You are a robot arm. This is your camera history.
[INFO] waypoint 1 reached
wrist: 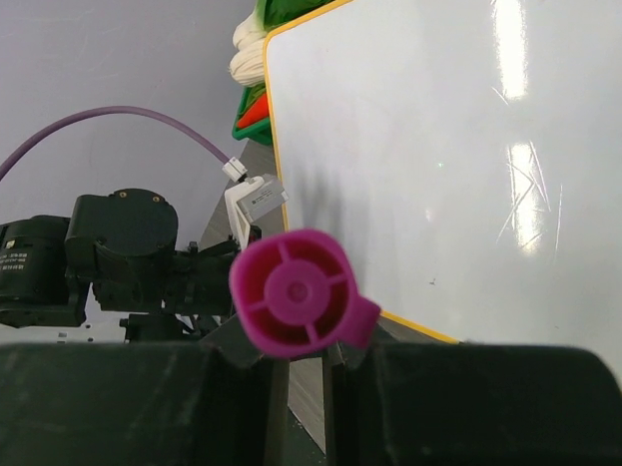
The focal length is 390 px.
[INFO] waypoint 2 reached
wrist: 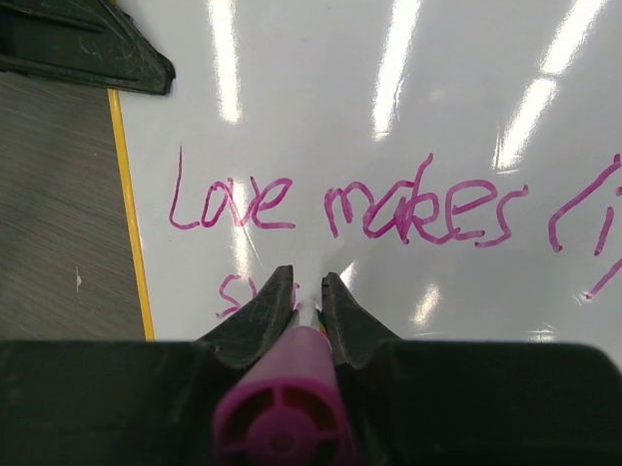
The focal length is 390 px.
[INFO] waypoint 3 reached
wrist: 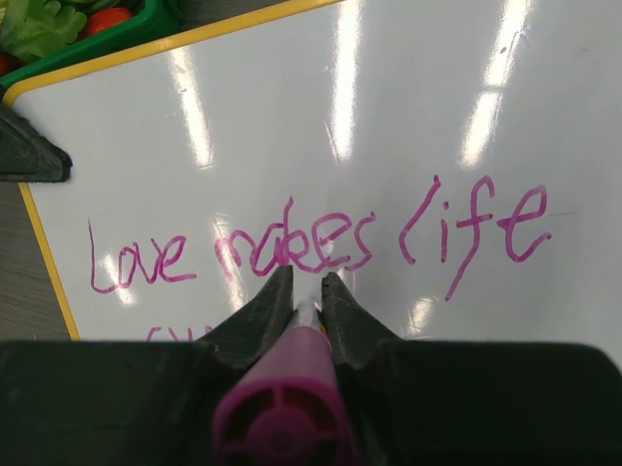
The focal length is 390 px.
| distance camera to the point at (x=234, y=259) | 20.9 cm. |
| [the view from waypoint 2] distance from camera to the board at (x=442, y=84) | 15.8 cm. |
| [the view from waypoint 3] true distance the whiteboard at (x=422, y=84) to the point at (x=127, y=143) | 15.0 cm. |
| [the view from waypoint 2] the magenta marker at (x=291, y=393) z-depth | 5.5 cm. |
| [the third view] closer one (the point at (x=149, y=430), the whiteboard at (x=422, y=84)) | The point at (x=149, y=430). |
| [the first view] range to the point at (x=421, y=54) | 26.6 cm. |
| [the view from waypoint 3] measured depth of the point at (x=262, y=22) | 17.0 cm. |
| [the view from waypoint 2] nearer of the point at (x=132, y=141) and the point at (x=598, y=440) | The point at (x=598, y=440). |
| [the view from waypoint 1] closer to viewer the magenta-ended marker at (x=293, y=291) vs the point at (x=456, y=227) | The magenta-ended marker at (x=293, y=291). |
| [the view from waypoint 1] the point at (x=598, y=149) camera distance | 20.0 cm. |
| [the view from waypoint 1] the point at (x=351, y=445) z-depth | 6.1 cm. |
